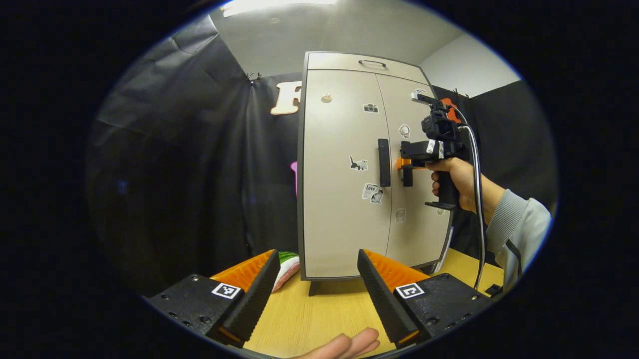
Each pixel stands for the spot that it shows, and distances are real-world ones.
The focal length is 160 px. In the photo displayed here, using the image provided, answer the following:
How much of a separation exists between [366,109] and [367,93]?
78mm

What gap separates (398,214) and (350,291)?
442mm

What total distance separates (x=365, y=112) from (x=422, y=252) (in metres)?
0.547

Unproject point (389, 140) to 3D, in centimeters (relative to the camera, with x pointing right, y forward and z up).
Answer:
(20.3, 41.6, 13.4)

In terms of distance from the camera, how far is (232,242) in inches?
27.89

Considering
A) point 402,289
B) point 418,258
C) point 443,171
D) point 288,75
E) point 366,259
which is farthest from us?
point 288,75

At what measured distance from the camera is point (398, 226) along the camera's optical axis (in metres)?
0.413

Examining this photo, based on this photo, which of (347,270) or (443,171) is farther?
(347,270)

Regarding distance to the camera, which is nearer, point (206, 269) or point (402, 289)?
point (402, 289)

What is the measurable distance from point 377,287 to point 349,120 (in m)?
0.445

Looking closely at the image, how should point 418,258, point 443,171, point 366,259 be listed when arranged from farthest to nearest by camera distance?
point 418,258
point 443,171
point 366,259

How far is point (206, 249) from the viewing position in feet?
1.631

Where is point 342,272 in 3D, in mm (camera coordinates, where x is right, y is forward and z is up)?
(73, 429, -328)

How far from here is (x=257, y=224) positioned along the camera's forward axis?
87.7 centimetres

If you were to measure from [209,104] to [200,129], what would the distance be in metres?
0.141

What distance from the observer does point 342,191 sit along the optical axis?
420 mm

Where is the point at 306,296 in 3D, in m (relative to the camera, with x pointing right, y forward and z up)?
(-0.051, 0.472, -0.511)

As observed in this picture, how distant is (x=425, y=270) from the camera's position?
18.91 inches

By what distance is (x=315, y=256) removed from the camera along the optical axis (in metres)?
0.422

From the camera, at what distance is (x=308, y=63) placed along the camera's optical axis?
0.441 metres

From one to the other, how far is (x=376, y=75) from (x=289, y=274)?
954mm

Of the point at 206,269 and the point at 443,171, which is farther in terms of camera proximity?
the point at 206,269

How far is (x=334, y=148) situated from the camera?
42.1 centimetres
